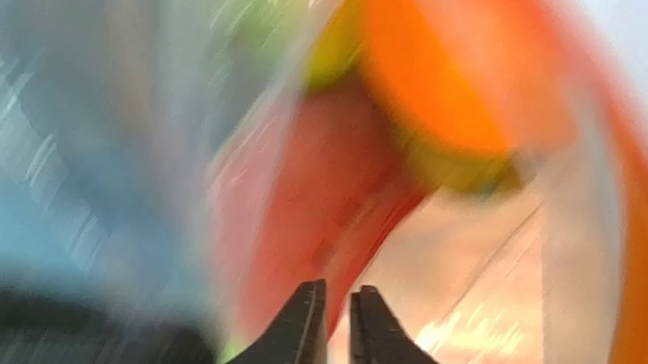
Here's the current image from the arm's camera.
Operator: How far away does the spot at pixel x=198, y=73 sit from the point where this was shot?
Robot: The spot at pixel x=198, y=73 sits about 23.9 cm away.
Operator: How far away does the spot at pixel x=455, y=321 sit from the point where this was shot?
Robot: The spot at pixel x=455, y=321 sits about 31.5 cm away.
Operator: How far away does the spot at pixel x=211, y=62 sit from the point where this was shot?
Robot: The spot at pixel x=211, y=62 sits about 23.9 cm away.
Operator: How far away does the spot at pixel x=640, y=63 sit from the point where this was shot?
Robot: The spot at pixel x=640, y=63 sits about 23.9 cm away.
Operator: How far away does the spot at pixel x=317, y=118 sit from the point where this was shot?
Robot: The spot at pixel x=317, y=118 sits about 25.0 cm away.
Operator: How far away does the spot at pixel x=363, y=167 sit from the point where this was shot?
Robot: The spot at pixel x=363, y=167 sits about 25.9 cm away.
